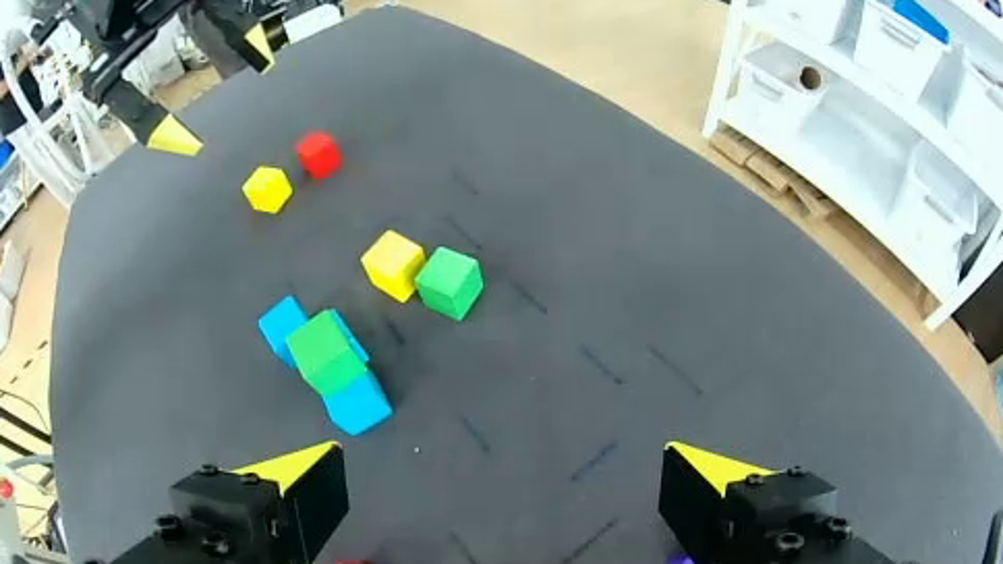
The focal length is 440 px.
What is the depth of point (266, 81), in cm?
51.4
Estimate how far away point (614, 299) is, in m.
0.285
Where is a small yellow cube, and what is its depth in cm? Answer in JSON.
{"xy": [268, 191], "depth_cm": 33.8}
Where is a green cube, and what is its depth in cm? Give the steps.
Location: (448, 280)
Edges: (433, 310), (467, 255)
Size in pixels = √((467 - 433)² + (310 - 255)²) = 65 px
True size ≈ 4.1 cm
Depth = focal length · true size / size in pixels = 440 · 4.1 / 65 = 27.8 cm
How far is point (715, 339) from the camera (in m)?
0.264
